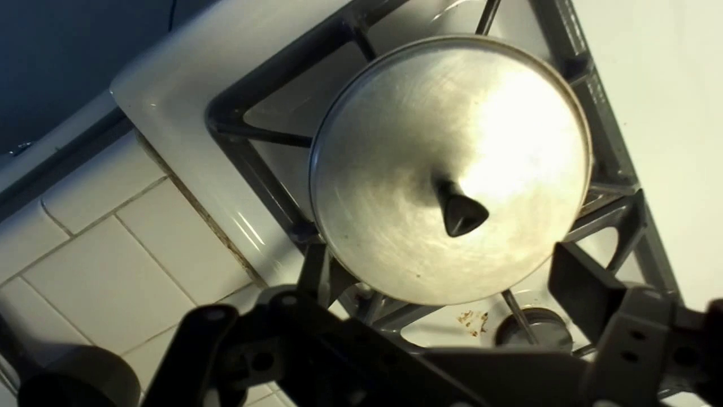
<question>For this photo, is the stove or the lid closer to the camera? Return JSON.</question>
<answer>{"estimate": "lid"}</answer>
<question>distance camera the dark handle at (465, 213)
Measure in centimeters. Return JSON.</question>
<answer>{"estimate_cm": 20.0}</answer>
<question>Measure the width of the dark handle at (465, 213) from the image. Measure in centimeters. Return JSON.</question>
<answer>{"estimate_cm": 1.8}</answer>
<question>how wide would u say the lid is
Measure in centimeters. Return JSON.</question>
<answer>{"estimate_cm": 15.2}</answer>
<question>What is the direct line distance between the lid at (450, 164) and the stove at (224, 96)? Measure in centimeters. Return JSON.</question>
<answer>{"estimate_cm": 18.0}</answer>
